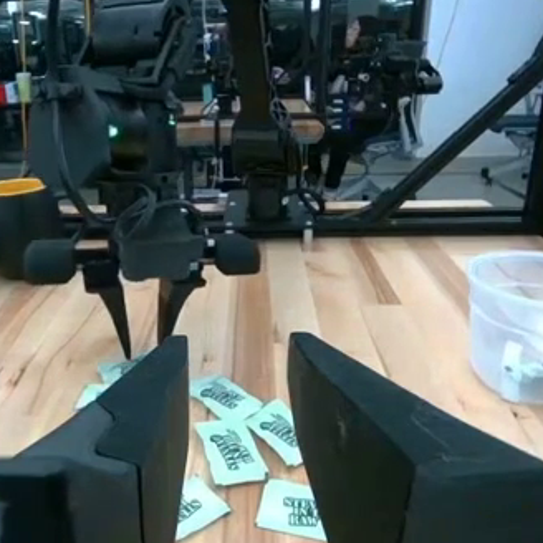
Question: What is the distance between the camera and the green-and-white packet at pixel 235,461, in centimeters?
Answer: 34.0 cm.

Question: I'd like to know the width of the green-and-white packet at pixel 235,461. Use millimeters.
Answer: 33 mm.

